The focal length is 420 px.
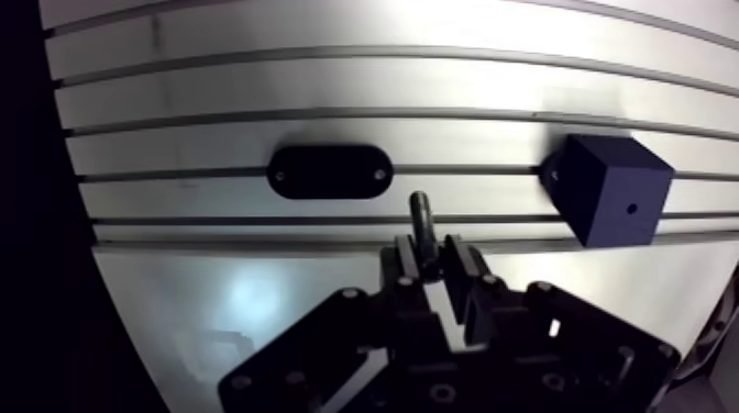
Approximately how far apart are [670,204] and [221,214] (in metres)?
0.464

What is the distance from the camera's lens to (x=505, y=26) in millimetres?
288

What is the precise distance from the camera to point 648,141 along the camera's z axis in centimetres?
32.9

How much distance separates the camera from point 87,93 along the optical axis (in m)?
0.316

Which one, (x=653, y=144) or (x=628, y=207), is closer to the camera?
(x=628, y=207)

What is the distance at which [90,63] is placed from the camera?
0.991 feet

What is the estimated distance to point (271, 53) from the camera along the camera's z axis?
310 millimetres

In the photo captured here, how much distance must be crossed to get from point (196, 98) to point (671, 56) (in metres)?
0.424

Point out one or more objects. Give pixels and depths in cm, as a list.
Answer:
- bolt [420, 214]: 19.3 cm

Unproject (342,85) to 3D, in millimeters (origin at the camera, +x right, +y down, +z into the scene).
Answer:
(-9, -97, 316)

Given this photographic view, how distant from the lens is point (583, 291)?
41.0 cm

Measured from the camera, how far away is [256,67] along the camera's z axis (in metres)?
0.310

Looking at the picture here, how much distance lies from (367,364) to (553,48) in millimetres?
383

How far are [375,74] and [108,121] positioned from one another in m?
0.241

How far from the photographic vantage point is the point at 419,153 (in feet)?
1.131

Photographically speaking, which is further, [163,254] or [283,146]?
[163,254]

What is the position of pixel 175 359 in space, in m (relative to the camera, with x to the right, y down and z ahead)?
(-0.222, 0.186, 0.470)
